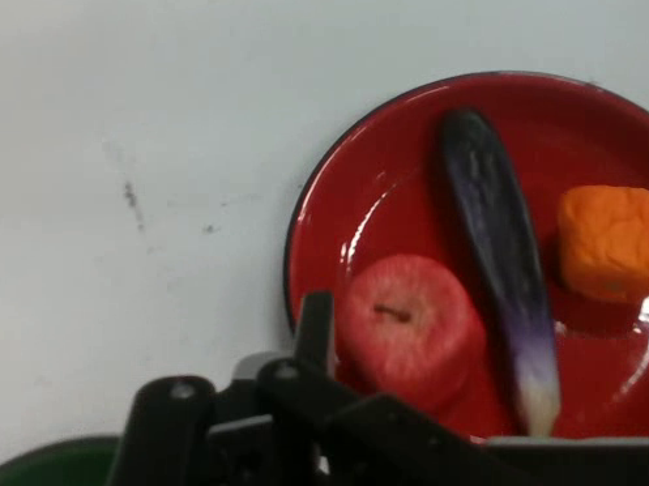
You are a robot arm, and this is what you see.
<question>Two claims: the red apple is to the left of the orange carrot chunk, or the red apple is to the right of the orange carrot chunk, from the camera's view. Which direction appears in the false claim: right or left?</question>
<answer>Right</answer>
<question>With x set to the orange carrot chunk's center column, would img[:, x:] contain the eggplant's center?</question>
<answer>No</answer>
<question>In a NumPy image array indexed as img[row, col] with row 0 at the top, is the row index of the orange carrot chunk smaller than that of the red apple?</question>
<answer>Yes</answer>
